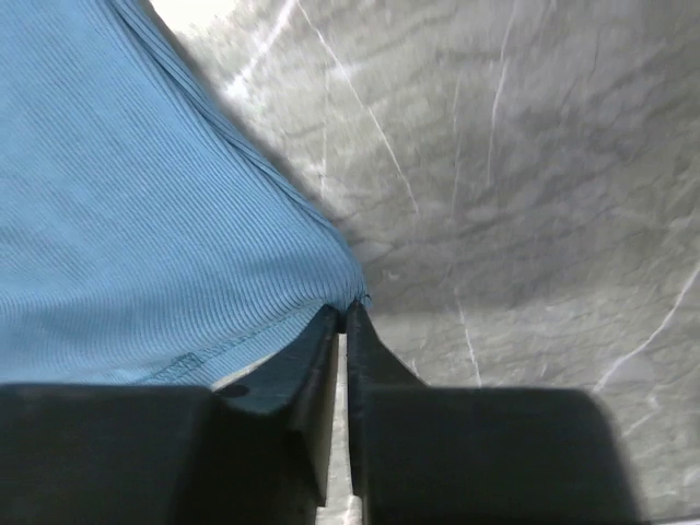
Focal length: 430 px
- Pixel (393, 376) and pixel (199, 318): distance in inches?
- 3.7 inches.
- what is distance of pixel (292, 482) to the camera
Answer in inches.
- 2.5 inches.
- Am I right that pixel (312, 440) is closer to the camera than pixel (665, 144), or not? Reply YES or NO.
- YES.
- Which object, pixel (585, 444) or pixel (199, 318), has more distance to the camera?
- Pixel (199, 318).
